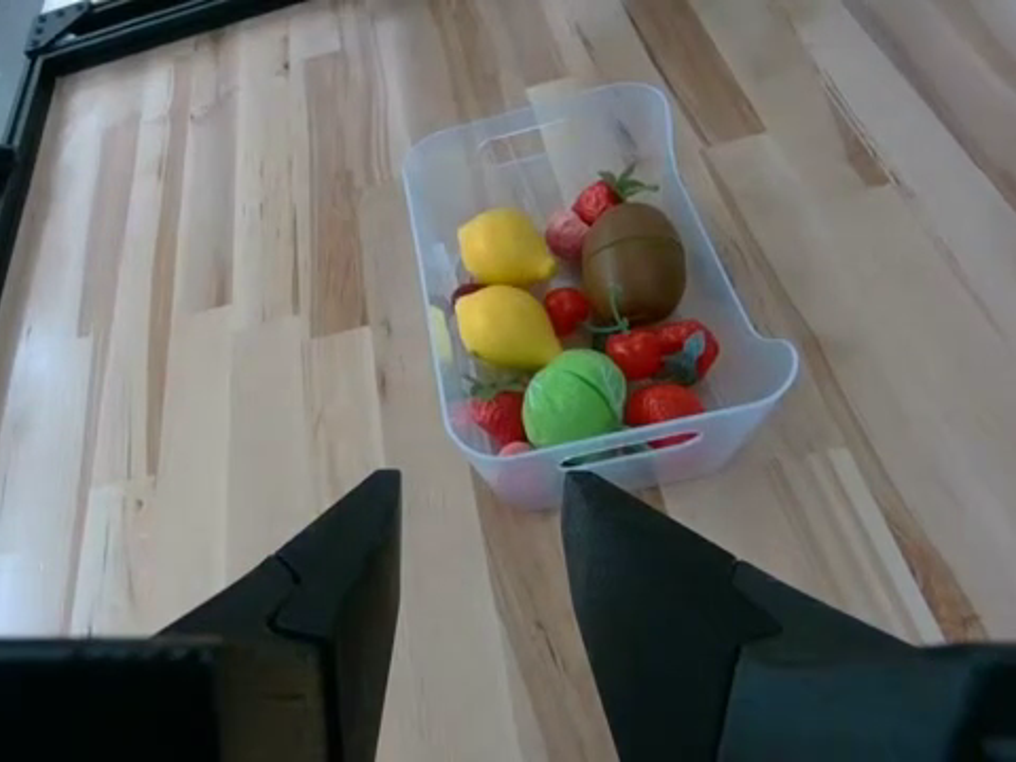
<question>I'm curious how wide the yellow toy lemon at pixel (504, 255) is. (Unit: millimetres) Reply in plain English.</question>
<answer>That'd be about 44 millimeters.</answer>
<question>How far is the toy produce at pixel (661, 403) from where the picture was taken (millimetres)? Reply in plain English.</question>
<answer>About 303 millimeters from the camera.</answer>
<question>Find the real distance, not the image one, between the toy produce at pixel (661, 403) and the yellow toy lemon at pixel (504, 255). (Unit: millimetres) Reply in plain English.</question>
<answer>Best guess: 115 millimeters.</answer>
